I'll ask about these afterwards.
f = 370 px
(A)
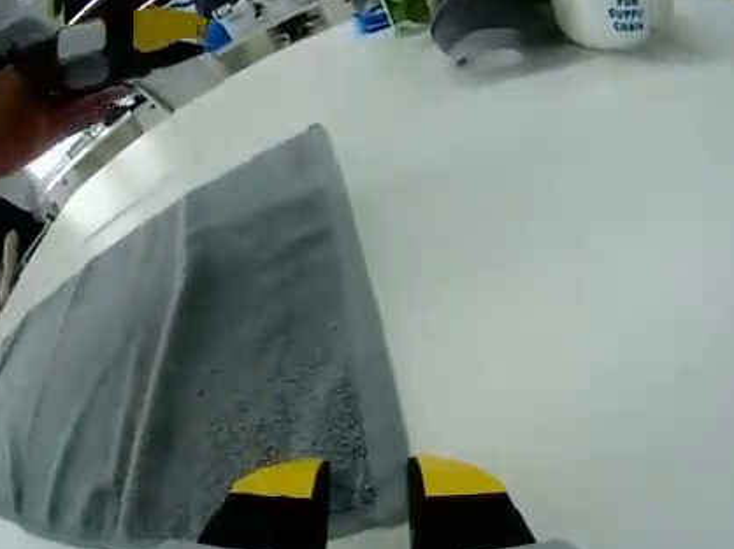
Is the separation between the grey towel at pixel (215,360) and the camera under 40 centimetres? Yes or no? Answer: Yes
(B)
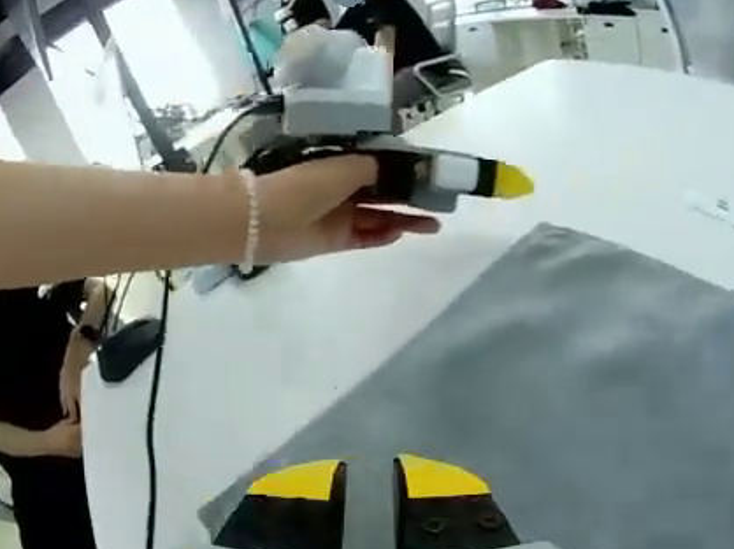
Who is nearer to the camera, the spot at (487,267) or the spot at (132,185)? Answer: The spot at (132,185)
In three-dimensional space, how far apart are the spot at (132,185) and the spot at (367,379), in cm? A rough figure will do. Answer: Approx. 19 centimetres
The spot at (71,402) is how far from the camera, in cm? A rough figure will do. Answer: Approx. 48 centimetres
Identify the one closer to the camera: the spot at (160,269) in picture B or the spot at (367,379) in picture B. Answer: The spot at (160,269) in picture B
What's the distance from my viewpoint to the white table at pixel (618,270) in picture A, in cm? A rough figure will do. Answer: Approx. 14 centimetres
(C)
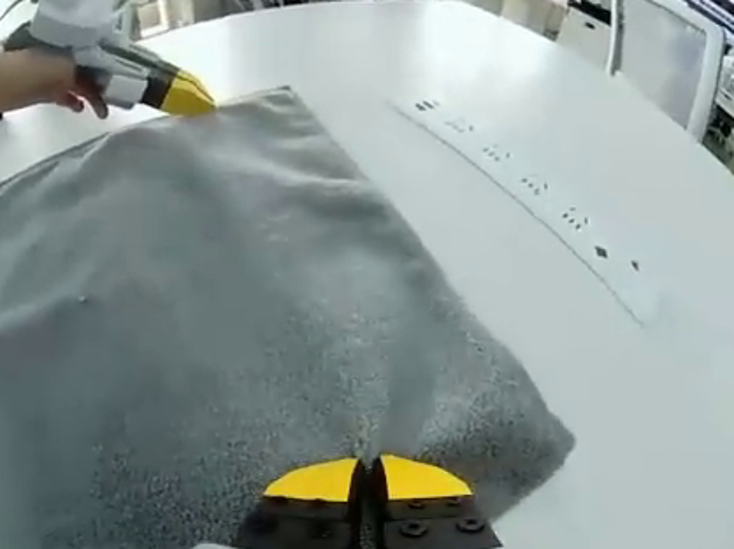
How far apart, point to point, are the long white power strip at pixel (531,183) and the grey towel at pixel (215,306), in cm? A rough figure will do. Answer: Approx. 24 centimetres
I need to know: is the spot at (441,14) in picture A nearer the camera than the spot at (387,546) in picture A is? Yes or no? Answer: No
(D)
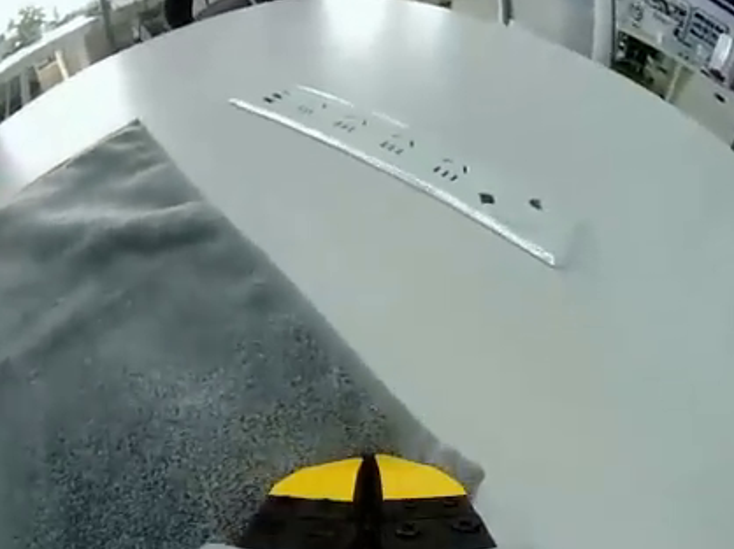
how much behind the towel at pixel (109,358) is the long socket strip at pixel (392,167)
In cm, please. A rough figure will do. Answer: Approx. 10 centimetres
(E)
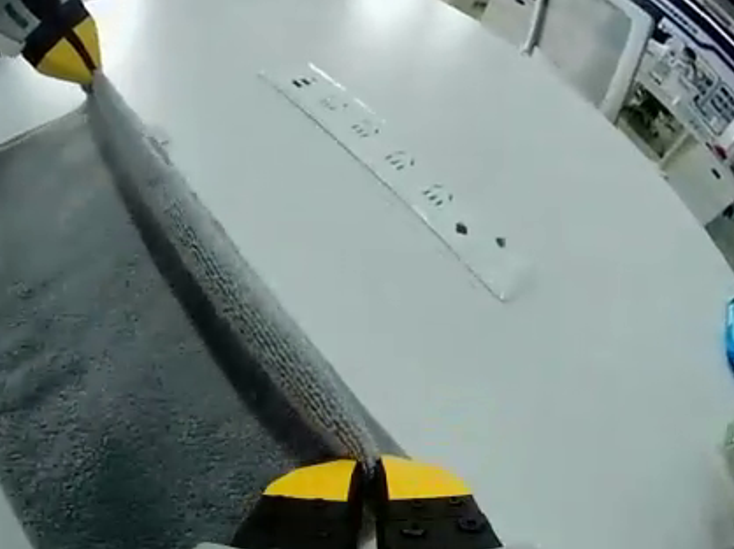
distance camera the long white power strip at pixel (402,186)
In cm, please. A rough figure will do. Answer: Approx. 26 centimetres
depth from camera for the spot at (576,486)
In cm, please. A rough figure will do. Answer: Approx. 18 centimetres
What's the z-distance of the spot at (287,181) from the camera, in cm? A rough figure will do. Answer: Approx. 24 centimetres
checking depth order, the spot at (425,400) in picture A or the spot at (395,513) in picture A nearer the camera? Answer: The spot at (395,513) in picture A
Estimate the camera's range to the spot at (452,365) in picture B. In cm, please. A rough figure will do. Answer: Approx. 23 centimetres
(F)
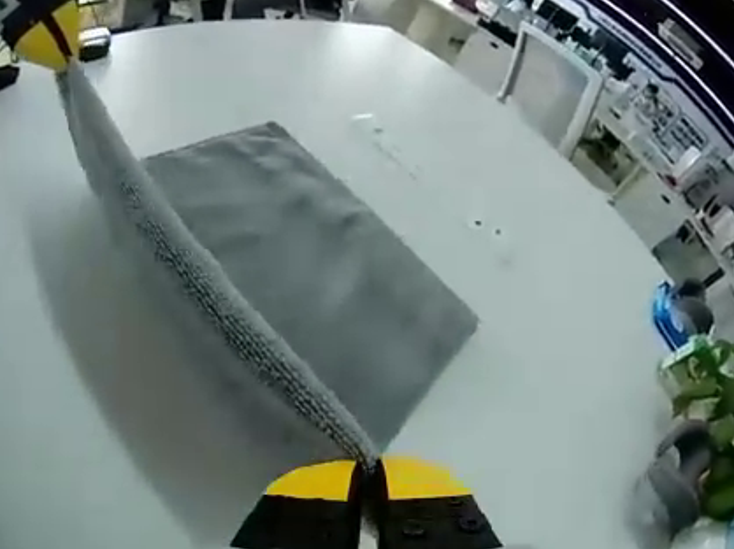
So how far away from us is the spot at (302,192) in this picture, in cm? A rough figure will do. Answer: Approx. 37 centimetres
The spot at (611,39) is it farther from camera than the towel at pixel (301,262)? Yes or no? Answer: Yes
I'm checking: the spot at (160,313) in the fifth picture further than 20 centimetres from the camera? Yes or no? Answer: No
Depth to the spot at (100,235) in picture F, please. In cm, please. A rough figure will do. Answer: Approx. 25 centimetres
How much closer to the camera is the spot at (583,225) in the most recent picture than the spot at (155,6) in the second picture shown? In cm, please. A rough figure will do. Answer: 241 centimetres
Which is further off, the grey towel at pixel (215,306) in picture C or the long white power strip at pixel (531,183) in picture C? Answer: The long white power strip
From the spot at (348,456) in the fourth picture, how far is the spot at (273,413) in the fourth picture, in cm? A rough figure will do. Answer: Approx. 3 centimetres
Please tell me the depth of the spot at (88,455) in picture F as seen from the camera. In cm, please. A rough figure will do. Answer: Approx. 17 centimetres
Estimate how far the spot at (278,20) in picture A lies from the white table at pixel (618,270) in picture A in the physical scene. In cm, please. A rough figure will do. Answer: Approx. 289 centimetres
